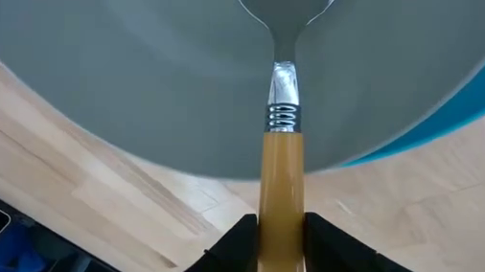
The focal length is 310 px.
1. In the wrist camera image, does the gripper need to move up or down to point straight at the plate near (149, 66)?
Up.
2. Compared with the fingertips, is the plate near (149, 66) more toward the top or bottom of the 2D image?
Top.
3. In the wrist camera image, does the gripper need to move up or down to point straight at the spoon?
Up.
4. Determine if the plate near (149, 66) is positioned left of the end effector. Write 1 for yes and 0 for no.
1
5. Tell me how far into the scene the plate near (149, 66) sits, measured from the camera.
13.6 cm.
